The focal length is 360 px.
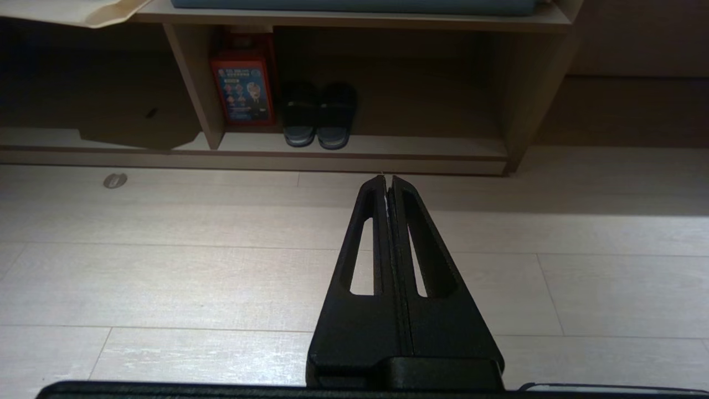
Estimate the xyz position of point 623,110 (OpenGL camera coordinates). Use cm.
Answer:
(89.7, 30.5, -119.3)

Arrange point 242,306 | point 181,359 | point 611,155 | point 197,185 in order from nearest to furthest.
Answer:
point 181,359 < point 242,306 < point 197,185 < point 611,155

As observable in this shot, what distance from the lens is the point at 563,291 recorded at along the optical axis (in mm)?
794

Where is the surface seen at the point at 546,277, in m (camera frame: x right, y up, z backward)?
(0.436, -0.173, -0.815)

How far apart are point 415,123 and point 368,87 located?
0.215 metres

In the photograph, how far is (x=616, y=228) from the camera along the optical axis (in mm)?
902

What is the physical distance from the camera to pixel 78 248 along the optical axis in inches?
32.77

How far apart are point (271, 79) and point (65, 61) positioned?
2.564 ft

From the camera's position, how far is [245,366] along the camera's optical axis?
26.73 inches

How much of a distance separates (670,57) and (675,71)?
75 millimetres

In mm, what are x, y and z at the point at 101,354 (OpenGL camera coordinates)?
(-491, -295, -685)

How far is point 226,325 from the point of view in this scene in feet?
2.388

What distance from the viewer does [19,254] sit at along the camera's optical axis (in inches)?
32.30

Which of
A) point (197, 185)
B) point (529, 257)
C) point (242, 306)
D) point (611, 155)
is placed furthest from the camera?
point (611, 155)

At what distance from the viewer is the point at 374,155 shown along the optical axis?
0.955 metres

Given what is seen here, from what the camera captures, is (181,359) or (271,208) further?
(271,208)

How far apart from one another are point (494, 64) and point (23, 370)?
1326mm

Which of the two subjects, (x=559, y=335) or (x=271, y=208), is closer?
(x=559, y=335)

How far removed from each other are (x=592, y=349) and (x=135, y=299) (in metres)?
0.949

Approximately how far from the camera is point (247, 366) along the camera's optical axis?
2.227 feet

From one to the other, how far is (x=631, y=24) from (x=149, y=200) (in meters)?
1.573

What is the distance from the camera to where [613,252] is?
85.8cm

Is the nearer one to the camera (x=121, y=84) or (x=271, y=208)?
(x=271, y=208)
